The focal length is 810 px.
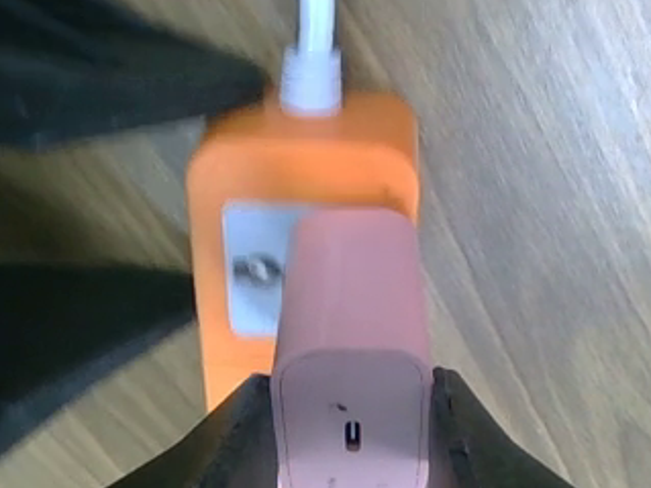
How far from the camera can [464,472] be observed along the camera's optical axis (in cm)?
9.3

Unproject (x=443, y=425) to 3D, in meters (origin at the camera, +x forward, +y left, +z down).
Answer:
(0.113, -0.017, 0.026)

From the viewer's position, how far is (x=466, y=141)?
193mm

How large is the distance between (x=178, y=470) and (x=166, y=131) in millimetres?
117

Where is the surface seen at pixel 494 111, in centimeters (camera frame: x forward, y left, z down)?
(18.9, -4.0, -3.1)

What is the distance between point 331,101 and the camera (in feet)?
0.584

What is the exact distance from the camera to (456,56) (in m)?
0.183

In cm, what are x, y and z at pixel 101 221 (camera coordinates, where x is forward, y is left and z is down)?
(21.3, 5.7, -0.6)

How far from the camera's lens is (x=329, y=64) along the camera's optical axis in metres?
0.177

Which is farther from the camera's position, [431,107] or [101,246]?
[101,246]

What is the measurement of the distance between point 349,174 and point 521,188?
5.2cm

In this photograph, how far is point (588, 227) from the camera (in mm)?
201

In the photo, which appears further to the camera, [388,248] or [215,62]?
[215,62]

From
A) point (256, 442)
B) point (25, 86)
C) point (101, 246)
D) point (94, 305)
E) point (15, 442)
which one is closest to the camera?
point (256, 442)

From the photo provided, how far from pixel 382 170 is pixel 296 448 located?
60mm

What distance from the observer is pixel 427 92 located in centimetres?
18.8

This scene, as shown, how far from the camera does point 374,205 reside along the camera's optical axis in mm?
170

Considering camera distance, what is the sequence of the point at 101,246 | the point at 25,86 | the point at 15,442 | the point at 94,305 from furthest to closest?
the point at 101,246 > the point at 94,305 > the point at 15,442 > the point at 25,86

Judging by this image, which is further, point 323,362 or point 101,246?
point 101,246

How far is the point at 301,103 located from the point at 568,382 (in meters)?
0.114

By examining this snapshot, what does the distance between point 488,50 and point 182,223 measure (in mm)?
88

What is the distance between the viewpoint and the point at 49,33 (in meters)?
0.154

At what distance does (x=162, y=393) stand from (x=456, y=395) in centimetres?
13.7
